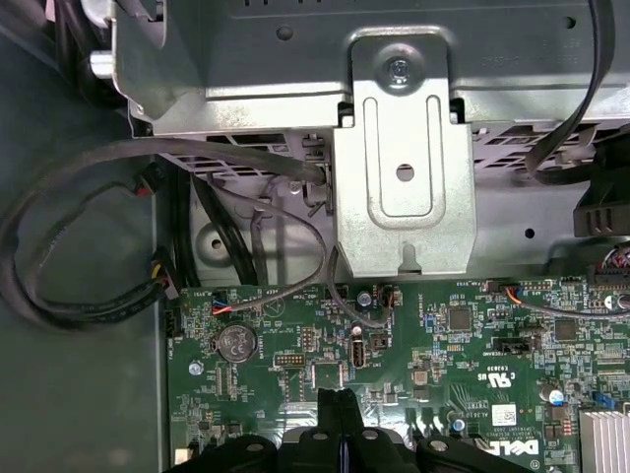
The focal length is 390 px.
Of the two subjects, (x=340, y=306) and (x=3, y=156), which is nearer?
(x=3, y=156)

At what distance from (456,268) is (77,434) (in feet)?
0.487

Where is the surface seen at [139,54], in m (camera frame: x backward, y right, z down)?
(-0.086, -0.039, -0.042)

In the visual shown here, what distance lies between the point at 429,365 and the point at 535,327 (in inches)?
2.44

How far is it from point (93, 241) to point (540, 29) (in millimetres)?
184

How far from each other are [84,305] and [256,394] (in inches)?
4.38

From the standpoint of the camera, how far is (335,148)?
0.447ft

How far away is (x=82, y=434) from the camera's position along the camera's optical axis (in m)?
0.143

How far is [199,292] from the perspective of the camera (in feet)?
0.712

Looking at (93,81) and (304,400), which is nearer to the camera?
(93,81)

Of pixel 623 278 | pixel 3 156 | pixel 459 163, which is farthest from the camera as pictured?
pixel 623 278

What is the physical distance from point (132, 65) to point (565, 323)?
0.234 meters

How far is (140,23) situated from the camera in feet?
0.291

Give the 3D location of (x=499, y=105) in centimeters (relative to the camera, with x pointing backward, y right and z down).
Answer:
(-13.7, 6.5, -4.8)

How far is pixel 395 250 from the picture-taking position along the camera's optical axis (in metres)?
0.134

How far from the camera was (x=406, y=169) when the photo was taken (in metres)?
0.136

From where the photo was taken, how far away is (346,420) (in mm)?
122

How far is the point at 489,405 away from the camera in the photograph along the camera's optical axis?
0.212m

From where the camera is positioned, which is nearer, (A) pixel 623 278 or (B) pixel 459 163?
(B) pixel 459 163

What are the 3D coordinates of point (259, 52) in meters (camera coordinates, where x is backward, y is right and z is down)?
(-0.137, -0.020, -0.067)

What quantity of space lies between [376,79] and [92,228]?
12.3 cm

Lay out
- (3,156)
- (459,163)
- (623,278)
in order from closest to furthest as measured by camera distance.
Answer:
1. (3,156)
2. (459,163)
3. (623,278)

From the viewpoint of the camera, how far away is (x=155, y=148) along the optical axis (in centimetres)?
11.7
